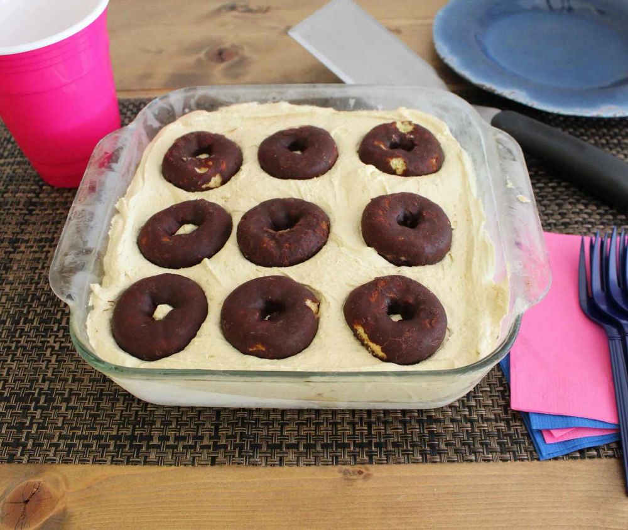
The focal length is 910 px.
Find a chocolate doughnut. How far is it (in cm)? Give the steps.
Pixel: (396, 319)
Edges: (347, 298), (443, 338)
Size in the image = sqrt((443 - 347)**2 + (338 - 298)**2) = 104 px
Real size ~ 5.2 cm
Distance = focal length * real size / size in the image = 910 * 5.2 / 104 = 45.5 cm
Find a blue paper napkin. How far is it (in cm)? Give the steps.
Pixel: (557, 446)
Edges: (499, 364), (582, 448)
Size in the image = sqrt((582 - 499)**2 + (448 - 364)**2) = 118 px
Real size ~ 6.0 cm
Distance = focal length * real size / size in the image = 910 * 6.0 / 118 = 46.3 cm
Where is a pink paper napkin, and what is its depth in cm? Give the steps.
Pixel: (563, 349)
Edges: (555, 234), (566, 415)
Size in the image = sqrt((566 - 555)**2 + (415 - 234)**2) = 181 px
Real size ~ 9.8 cm
Distance = focal length * real size / size in the image = 910 * 9.8 / 181 = 49.3 cm
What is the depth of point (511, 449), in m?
0.462
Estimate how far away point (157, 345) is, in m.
0.457
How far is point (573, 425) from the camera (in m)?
0.466
